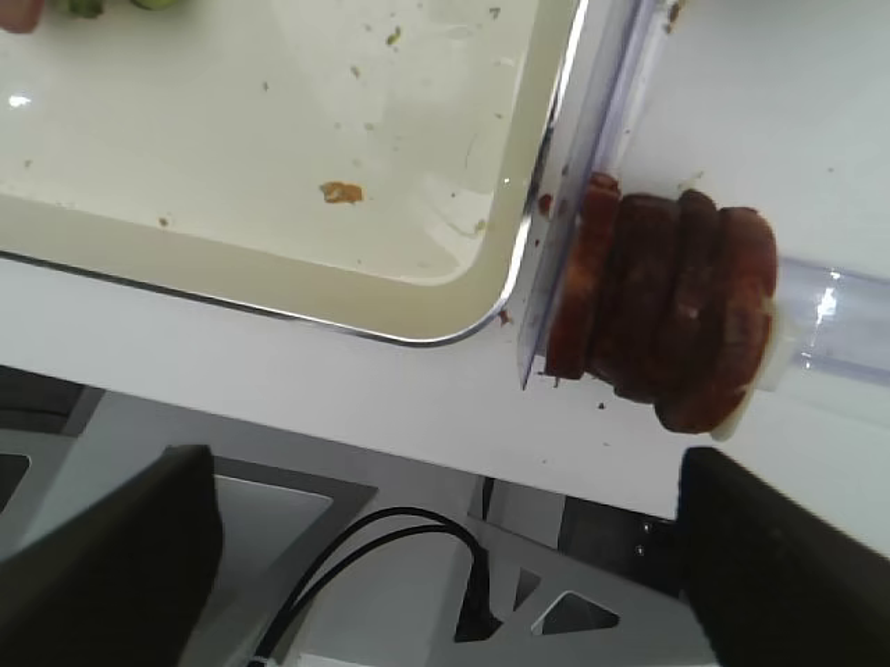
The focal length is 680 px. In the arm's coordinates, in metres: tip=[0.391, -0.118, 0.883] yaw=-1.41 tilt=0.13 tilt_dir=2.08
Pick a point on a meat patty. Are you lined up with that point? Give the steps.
Meat patty: at (573, 323)
Spot straight below the gripper: (483, 294)
Offset right in the picture: about 0.023 m
Offset up in the picture: about 0.011 m, ignoring height (the point only appears below the landing spot because of the viewpoint)
Picture right, in the arm's axes = (cos(yaw), sin(yaw)) = (cos(-1.41), sin(-1.41)) = (0.160, -0.987)
Picture up, in the arm's axes = (-sin(yaw), cos(yaw)) = (0.987, 0.160)
Move = offset right * picture right + offset up * picture up = 0.023 * (0.160, -0.987) + 0.011 * (0.987, 0.160) = (0.015, -0.021) m
Target = tip + move = (0.391, -0.118) + (0.015, -0.021) = (0.406, -0.139) m
Distance to move = sqrt(0.015^2 + (-0.021)^2) = 0.026 m
Lined up (within 0.02 m)? 0.026 >= 0.02, so no
